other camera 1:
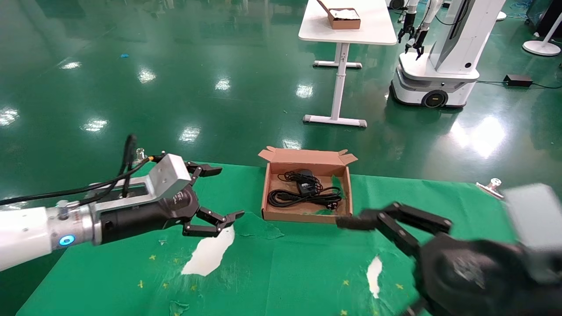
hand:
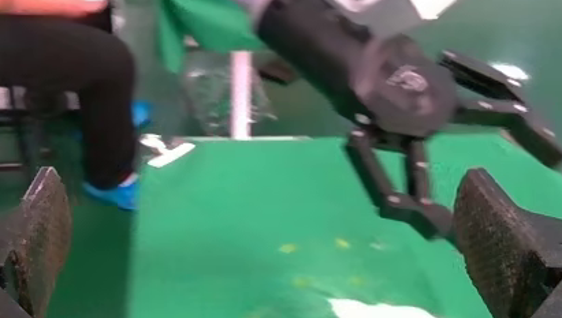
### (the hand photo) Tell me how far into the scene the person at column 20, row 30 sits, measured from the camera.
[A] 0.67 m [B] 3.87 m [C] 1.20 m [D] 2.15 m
C

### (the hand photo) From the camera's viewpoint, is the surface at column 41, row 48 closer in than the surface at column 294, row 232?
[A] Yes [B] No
B

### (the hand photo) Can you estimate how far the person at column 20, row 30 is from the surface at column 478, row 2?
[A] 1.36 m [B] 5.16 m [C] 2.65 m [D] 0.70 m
C

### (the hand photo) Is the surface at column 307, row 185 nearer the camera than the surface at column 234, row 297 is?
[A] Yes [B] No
B

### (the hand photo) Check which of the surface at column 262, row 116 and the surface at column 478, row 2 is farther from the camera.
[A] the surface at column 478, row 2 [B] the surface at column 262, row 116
A

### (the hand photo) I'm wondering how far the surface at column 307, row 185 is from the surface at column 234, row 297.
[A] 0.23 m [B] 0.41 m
A

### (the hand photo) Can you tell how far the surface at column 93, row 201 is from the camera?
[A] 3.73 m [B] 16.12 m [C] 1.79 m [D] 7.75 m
C

